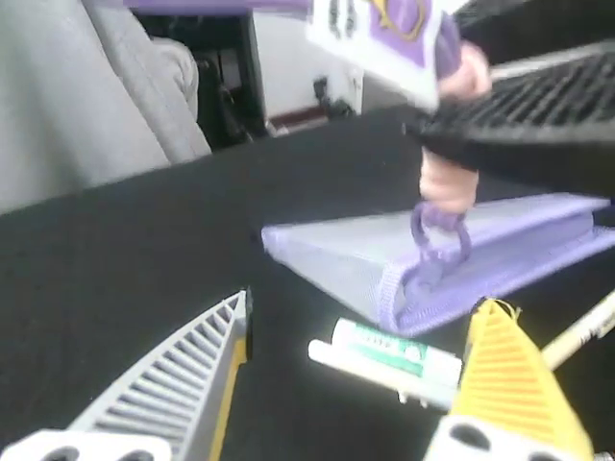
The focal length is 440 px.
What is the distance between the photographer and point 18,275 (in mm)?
393

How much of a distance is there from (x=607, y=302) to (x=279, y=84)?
1.49 meters

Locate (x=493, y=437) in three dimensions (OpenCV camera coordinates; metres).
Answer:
(0.034, 0.036, 0.075)

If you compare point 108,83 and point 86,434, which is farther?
point 108,83

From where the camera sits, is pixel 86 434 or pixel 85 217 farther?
pixel 85 217

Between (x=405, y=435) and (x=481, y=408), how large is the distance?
20.1 centimetres

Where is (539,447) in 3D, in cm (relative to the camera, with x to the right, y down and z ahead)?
(4.0, 3.6, 7.1)

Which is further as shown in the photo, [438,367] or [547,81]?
[438,367]

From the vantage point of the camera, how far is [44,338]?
0.34 m

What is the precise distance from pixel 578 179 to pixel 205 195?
0.38 meters

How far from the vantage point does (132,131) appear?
64.7cm

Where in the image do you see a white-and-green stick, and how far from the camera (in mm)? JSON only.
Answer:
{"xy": [394, 351], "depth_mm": 297}

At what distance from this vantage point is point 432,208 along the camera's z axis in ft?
0.49

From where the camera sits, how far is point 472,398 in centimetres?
9.1

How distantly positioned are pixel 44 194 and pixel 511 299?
0.61 meters

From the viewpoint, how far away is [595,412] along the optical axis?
260 mm

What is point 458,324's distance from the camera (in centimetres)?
31.7

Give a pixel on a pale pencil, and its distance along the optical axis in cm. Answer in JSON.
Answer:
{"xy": [577, 331], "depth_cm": 29.9}

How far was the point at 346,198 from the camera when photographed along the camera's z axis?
1.383ft
